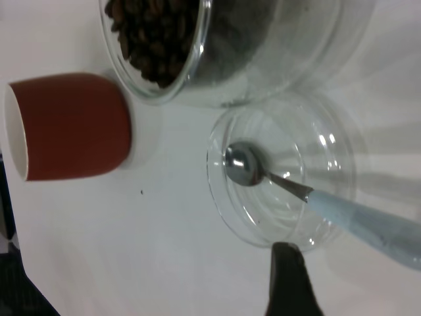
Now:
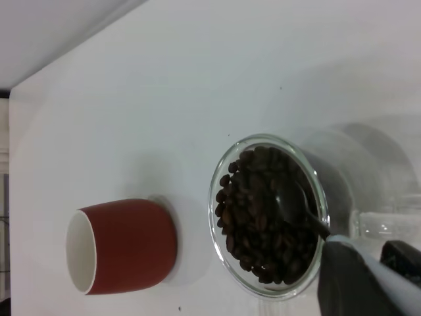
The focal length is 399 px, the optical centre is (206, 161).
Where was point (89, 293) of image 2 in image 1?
[28, 179]
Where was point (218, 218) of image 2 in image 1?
[113, 24]
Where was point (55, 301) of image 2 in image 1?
[46, 217]
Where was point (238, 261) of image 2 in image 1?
[139, 71]
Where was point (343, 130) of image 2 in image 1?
out of view
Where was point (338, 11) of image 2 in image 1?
out of view
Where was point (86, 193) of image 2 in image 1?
hidden
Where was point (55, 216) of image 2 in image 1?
hidden
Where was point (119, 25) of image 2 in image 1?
out of view
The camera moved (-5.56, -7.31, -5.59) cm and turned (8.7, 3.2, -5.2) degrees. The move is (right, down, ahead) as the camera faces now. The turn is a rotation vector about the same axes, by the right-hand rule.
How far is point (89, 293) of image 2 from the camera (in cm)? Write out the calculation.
Same point in image 1: (28, 179)
Lens distortion: small
With the camera's turn undone = (28, 179) rotated by (-8.7, -3.2, 5.2) degrees = (-6, 224)
Shift in x = -6 - 89 = -95 px
Pixels from centre = -6 - 206 = -212 px
Depth = (focal length · move right - pixels from centre · move ahead) / shift = (399 · (-5.56) - (-212) · (-5.59)) / (-95) = (-2218.44 - 1185.08) / (-95) = -3403.52 / (-95) = 35.8 cm
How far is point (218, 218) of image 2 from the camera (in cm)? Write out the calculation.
Same point in image 1: (113, 24)
Lens distortion: small
With the camera's turn undone = (113, 24) rotated by (-8.7, -3.2, 5.2) degrees = (103, 79)
Shift in y = 79 - 218 = -139 px
Pixels from centre = 79 - 161 = -82 px
Depth = (focal length · move down - pixels from centre · move ahead) / shift = (399 · (-7.31) - (-82) · (-5.59)) / (-139) = (-2916.69 - 458.38) / (-139) = -3375.07 / (-139) = 24.3 cm
